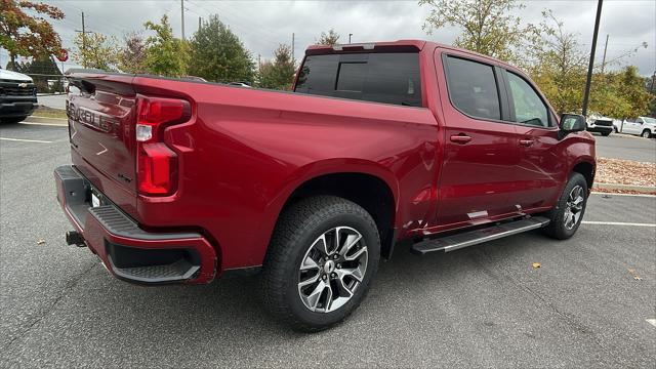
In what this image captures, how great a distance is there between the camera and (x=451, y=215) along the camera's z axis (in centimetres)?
329

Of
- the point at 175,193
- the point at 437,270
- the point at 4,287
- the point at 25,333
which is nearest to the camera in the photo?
the point at 175,193

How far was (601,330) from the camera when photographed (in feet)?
9.45

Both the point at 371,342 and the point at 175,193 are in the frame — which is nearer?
the point at 175,193

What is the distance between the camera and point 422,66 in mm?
3029

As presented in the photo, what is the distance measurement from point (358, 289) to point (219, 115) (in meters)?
1.44

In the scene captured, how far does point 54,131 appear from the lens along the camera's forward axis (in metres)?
10.1

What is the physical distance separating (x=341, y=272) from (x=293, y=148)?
89cm

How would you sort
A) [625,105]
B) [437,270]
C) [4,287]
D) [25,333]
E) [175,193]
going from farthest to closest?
1. [625,105]
2. [437,270]
3. [4,287]
4. [25,333]
5. [175,193]

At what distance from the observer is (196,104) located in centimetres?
191

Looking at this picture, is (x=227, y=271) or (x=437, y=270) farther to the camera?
(x=437, y=270)

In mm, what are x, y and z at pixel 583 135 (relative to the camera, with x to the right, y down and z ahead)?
(2842, -541, 4641)

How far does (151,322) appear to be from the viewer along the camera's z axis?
8.41ft

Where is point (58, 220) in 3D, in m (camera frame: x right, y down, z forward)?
(-2.71, 0.37, 4.20)

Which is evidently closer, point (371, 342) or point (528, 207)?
point (371, 342)

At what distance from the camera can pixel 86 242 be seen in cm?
230

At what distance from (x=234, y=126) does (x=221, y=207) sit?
1.31 feet

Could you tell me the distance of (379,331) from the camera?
2.65m

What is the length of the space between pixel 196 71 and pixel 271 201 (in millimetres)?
39656

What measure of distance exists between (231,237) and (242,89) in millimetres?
742

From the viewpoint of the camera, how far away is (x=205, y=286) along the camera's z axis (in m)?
3.09

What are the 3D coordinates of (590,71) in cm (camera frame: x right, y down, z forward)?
(673, -290, 1069)

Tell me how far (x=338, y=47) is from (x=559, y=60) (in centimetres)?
1126
